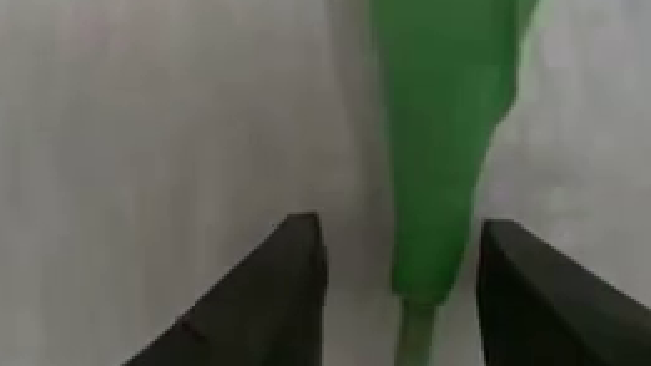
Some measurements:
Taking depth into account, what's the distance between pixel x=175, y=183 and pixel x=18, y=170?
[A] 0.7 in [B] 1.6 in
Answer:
[A]
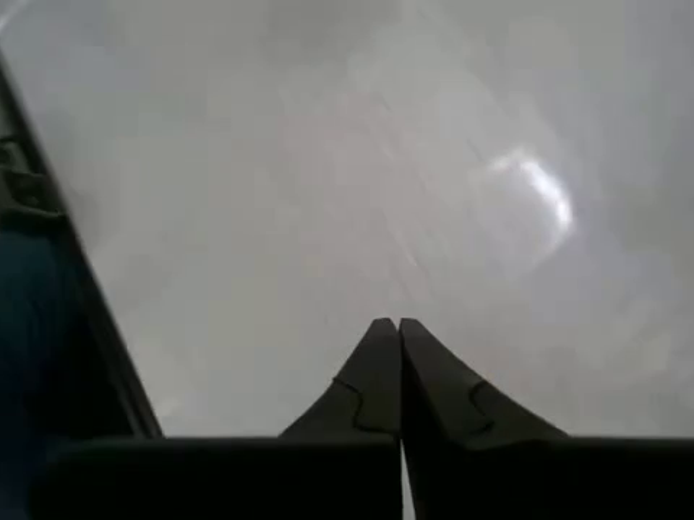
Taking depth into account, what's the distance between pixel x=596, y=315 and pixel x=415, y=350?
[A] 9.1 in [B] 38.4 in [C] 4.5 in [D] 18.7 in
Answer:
[A]
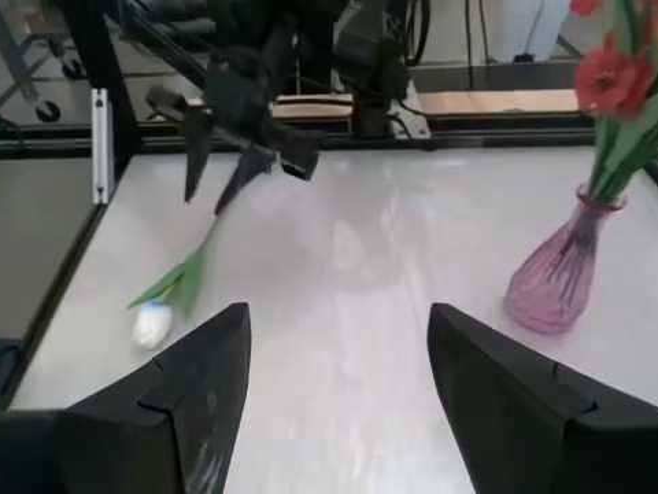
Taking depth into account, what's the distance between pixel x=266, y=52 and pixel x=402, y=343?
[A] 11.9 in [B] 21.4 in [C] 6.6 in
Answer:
[A]
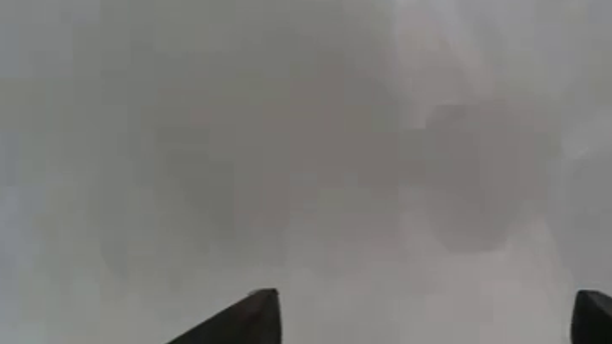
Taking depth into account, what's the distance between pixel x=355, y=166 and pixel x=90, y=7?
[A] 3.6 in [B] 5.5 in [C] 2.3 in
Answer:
[C]
